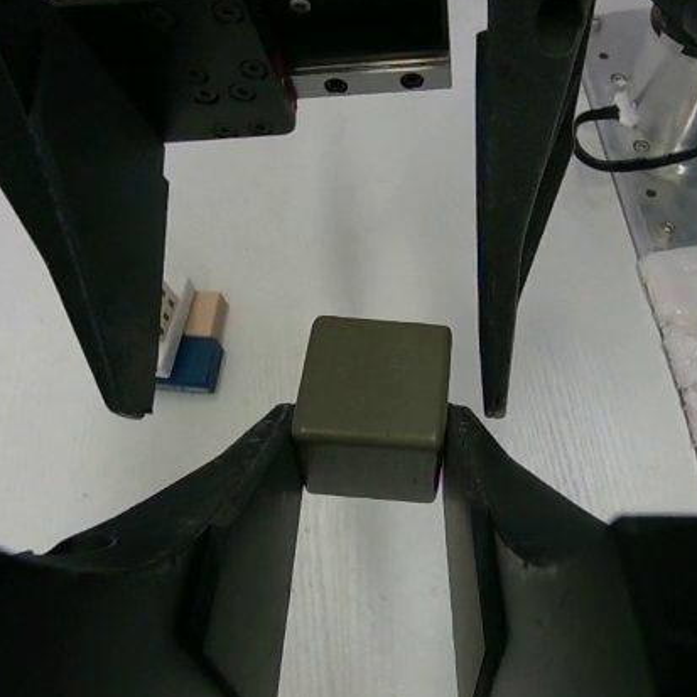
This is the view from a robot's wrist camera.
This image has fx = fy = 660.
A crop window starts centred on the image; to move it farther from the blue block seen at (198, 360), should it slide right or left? right
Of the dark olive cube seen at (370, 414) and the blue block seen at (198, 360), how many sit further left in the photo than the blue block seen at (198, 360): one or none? none
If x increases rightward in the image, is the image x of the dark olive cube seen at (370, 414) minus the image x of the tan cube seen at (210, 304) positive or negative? positive
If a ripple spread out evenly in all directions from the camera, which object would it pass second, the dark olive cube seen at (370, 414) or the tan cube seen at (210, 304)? the tan cube
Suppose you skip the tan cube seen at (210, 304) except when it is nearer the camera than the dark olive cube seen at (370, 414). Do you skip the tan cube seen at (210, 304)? yes
